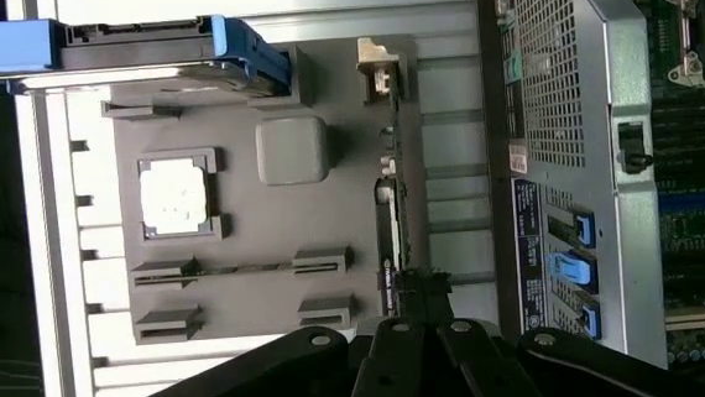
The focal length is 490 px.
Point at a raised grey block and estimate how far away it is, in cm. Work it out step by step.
Position in the image: (292, 149)
Endpoints: (256, 153), (326, 147)
Size in pixels = sqrt((326 - 256)**2 + (153 - 147)**2) = 70 px
True size ~ 3.0 cm
Depth = focal length * true size / size in pixels = 490 * 3.0 / 70 = 21.0 cm
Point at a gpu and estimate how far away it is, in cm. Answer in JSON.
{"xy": [390, 178], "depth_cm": 28.3}
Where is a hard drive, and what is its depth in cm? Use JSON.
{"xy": [149, 51], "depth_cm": 19.6}
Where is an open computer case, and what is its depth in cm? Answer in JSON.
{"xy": [557, 31], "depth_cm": 23.6}
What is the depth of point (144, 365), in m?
0.357
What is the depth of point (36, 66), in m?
0.188
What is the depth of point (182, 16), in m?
0.352
